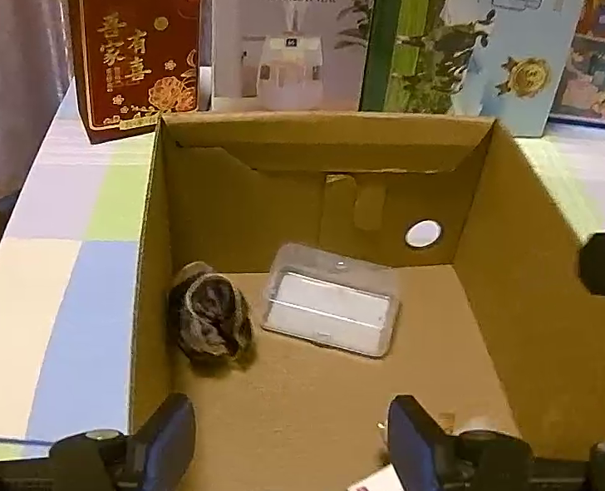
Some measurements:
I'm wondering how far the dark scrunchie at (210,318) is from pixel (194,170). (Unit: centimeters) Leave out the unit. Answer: 9.1
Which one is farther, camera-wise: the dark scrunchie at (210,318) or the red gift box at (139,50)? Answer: red gift box
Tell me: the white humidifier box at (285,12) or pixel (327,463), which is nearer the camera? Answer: pixel (327,463)
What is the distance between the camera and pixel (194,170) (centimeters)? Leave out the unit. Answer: 37.1
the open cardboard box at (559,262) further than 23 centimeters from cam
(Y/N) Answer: Y
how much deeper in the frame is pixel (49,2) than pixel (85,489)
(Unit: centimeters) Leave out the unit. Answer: 126.5
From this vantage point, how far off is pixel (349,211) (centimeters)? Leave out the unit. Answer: 40.6
